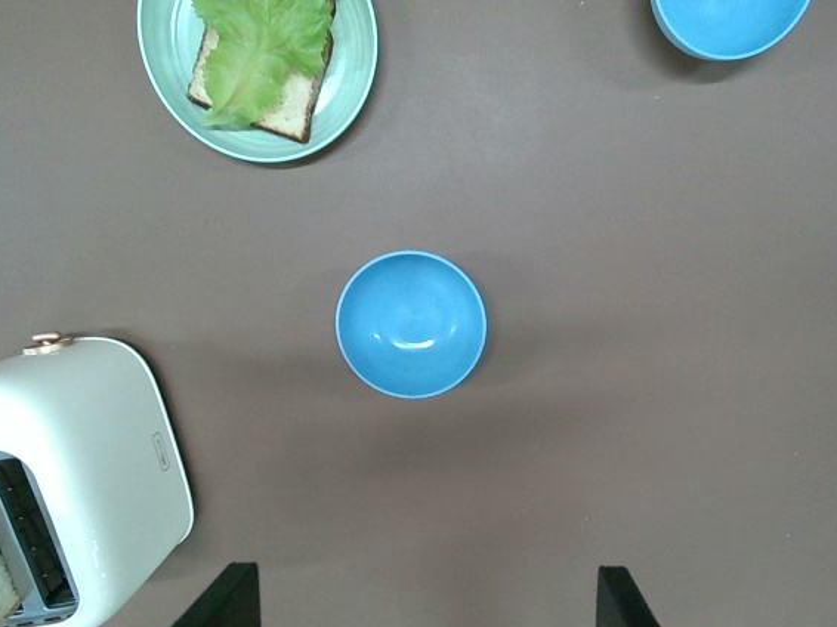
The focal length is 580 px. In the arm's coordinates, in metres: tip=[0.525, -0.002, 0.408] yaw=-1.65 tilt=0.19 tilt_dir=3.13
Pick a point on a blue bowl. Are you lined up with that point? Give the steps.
Blue bowl: at (411, 314)
Spot straight below the gripper: (450, 314)
Error right in the image ~ -0.037 m
Error up in the image ~ 0.000 m
Image right, in the arm's axes = (cos(yaw), sin(yaw)) = (cos(-1.65), sin(-1.65)) = (-0.079, -0.997)
Image up, in the arm's axes = (-sin(yaw), cos(yaw)) = (0.997, -0.079)
Move = error right * image right + error up * image up = -0.037 * (-0.079, -0.997) + 0.000 * (0.997, -0.079) = (0.003, 0.037) m
Goal = tip + move = (0.525, -0.002) + (0.003, 0.037) = (0.528, 0.035) m
Length of the move = sqrt(0.003**2 + 0.037**2) = 0.037 m
Lined up (within 0.02 m)? 0.037 >= 0.02, so no
